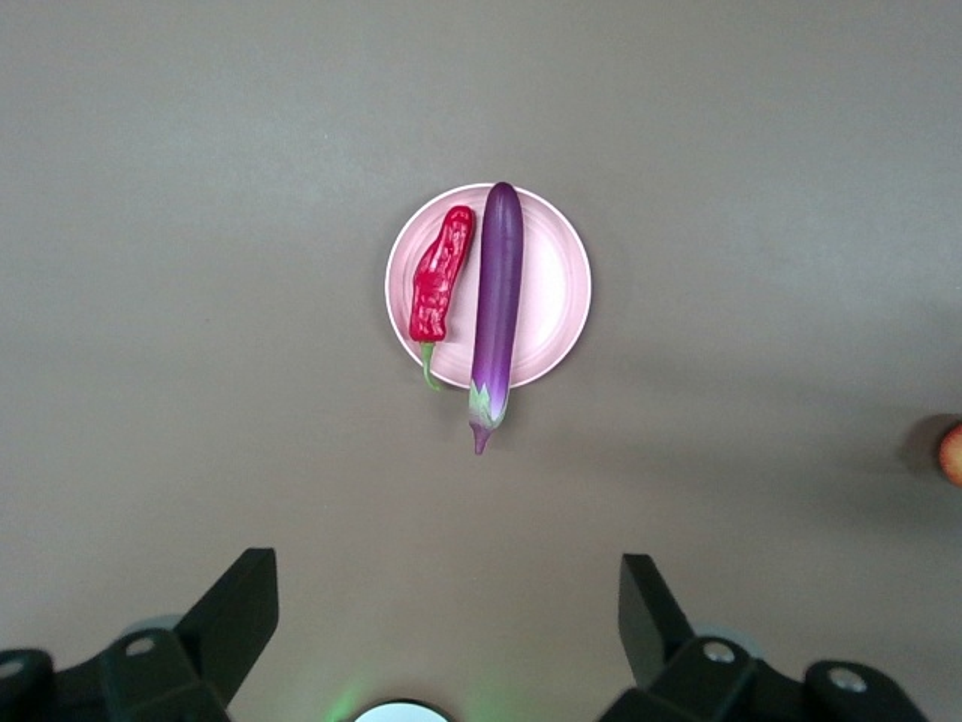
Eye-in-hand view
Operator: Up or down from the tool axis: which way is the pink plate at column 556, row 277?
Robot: up
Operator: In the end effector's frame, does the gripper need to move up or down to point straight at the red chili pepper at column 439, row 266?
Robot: up
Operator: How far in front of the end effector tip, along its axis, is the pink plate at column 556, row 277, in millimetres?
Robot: 417
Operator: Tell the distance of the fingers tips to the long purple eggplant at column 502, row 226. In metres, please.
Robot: 0.41
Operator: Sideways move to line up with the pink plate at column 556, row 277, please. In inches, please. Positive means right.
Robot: +3
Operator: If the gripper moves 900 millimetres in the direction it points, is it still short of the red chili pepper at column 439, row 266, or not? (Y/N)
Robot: N
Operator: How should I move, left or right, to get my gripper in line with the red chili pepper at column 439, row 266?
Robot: left
